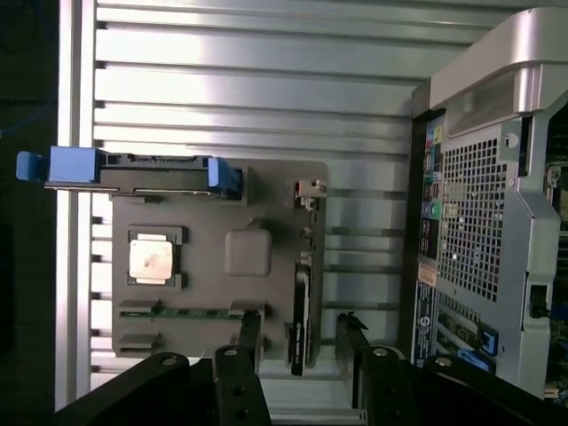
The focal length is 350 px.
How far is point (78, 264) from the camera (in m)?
0.364
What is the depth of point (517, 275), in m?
0.210
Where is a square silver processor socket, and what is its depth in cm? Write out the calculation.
Pixel: (151, 248)
Edge pixels: (151, 234), (151, 284)
Size in pixels = 284 - 234 = 50 px
True size ≈ 4.9 cm
Depth = focal length * true size / size in pixels = 350 * 4.9 / 50 = 34.3 cm
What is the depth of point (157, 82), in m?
0.358
